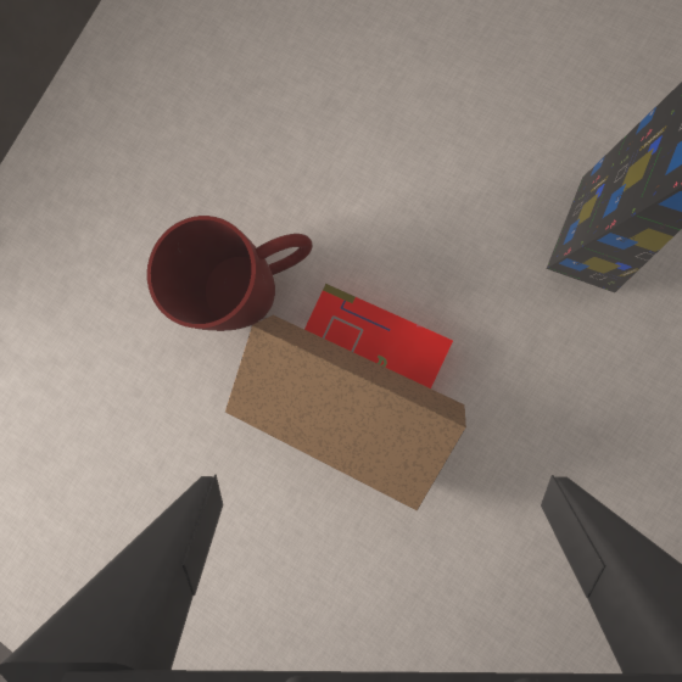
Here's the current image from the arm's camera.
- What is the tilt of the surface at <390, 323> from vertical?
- ~90°
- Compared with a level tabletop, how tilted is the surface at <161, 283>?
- ~89°
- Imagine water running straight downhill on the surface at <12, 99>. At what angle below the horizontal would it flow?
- ~90°
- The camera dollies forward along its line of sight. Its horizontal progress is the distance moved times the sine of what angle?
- ~7°
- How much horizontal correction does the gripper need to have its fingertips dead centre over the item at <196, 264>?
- ~17 cm
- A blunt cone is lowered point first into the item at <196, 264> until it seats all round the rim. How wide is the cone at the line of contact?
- ~8 cm
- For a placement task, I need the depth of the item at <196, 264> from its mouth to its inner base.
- ~7 cm
